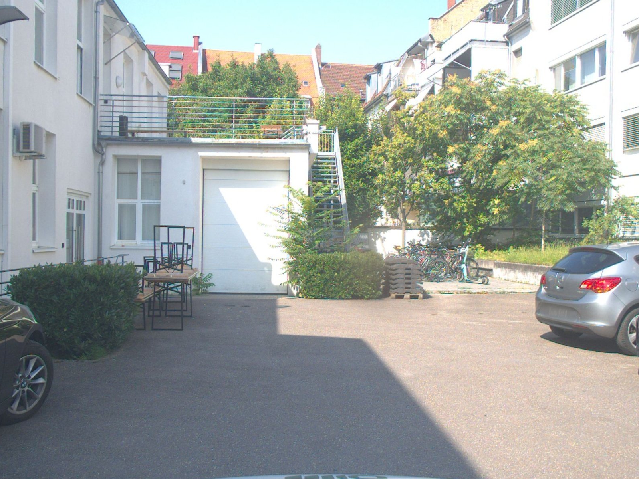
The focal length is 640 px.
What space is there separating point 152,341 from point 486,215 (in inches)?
750

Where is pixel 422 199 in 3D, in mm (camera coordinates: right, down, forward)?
(4366, -1631, 27502)

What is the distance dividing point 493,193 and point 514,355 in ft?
56.5

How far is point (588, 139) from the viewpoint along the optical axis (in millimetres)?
26665

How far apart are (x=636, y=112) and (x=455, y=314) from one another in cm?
1458

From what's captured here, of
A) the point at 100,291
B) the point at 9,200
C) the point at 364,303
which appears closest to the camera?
the point at 100,291

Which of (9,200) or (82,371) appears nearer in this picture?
(82,371)

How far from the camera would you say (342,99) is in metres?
30.9

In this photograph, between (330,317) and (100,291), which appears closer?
(100,291)

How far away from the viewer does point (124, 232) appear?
18.1 meters

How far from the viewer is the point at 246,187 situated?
18.3 meters

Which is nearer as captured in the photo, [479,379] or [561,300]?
[479,379]

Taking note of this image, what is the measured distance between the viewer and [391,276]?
16.7 m

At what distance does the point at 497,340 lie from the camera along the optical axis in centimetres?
977

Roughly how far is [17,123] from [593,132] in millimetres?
22181

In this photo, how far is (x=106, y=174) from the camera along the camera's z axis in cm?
1727

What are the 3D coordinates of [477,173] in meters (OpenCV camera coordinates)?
(5.85, -2.34, 24.14)

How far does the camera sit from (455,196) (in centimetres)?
2559

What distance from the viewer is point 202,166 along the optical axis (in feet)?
58.7

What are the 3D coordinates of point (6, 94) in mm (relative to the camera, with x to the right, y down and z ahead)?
(-5557, -2455, 11269)

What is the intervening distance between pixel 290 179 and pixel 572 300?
9.98m

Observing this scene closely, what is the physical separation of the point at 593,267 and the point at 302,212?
379 inches

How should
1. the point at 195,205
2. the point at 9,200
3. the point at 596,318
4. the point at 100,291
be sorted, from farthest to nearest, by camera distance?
1. the point at 195,205
2. the point at 9,200
3. the point at 596,318
4. the point at 100,291
